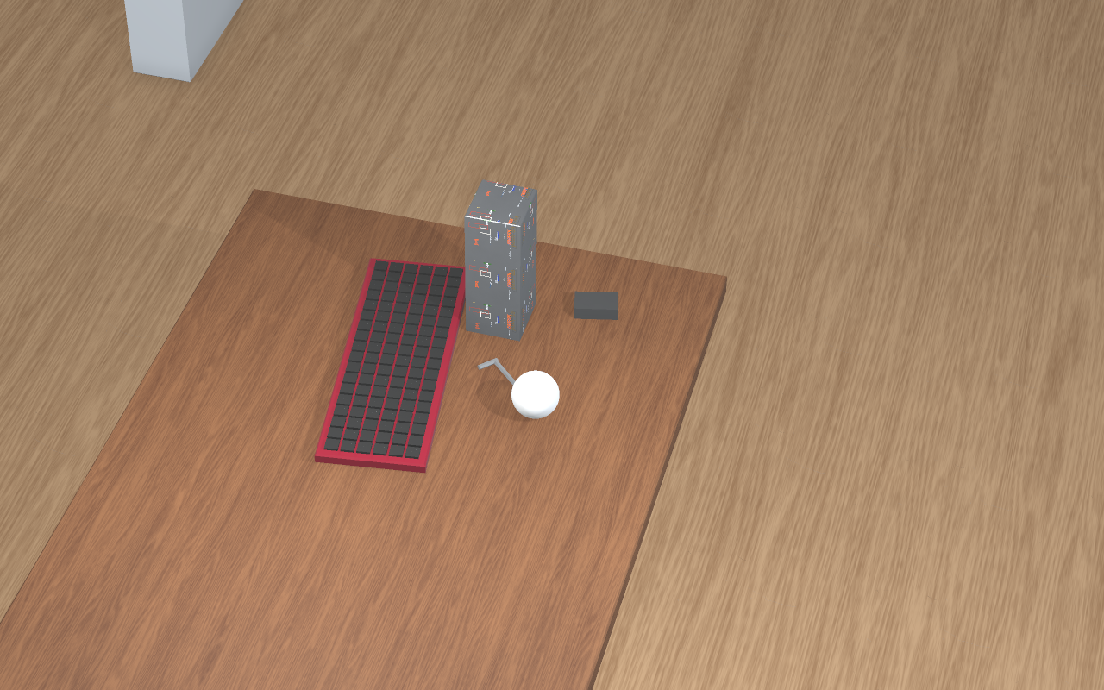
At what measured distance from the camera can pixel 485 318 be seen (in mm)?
2977

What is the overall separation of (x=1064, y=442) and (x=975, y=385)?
0.176m

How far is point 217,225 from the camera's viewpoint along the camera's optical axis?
13.489ft

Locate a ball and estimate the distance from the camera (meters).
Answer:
[535, 394], 2.847 meters

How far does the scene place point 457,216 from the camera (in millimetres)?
4137

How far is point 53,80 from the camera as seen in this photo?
14.468 ft

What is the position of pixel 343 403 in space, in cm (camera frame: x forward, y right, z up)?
(287.7, -24.6, -6.9)

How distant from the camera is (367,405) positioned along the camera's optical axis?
2879mm

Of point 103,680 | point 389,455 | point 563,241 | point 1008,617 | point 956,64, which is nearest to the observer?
point 103,680

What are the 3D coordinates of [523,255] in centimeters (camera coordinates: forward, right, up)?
(291.0, -3.4, 10.7)

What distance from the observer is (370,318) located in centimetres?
298.9

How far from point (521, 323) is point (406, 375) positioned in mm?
161

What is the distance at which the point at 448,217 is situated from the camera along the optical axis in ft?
13.567

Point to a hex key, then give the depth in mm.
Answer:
(499, 367), 2945 mm

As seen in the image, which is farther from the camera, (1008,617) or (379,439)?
(1008,617)

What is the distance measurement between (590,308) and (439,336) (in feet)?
0.631

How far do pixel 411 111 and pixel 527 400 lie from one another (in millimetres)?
1597

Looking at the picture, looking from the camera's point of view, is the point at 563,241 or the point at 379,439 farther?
the point at 563,241

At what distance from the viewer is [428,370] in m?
2.921
